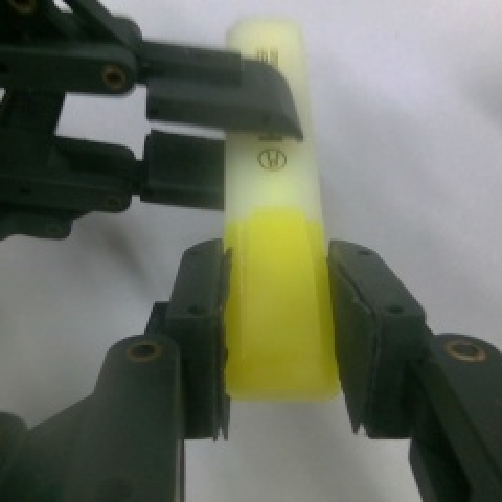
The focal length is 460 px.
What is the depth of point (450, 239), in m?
0.160
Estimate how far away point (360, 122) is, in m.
0.189
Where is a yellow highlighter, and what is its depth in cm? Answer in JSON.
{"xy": [277, 316], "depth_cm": 7.9}
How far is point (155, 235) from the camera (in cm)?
19.0
